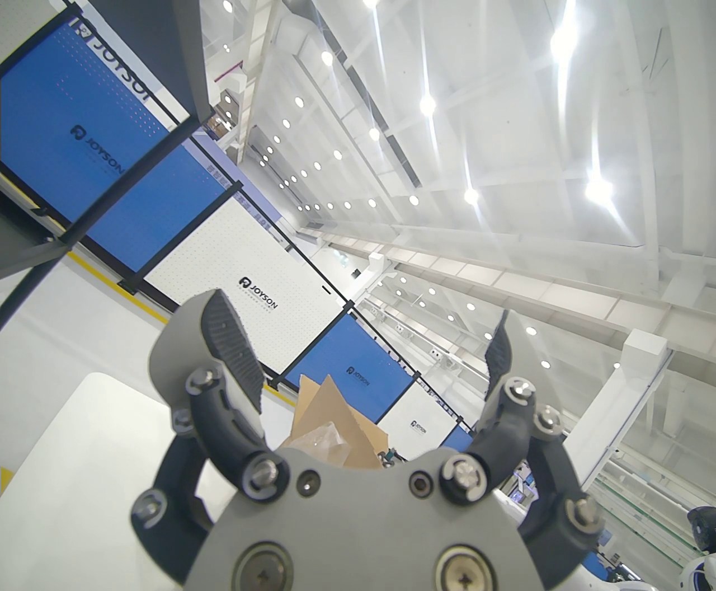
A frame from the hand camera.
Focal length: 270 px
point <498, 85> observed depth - 5.7 m
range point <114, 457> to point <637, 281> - 9.8 m
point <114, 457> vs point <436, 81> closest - Point <114, 457>
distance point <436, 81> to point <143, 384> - 8.5 m
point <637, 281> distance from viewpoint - 6.6 m
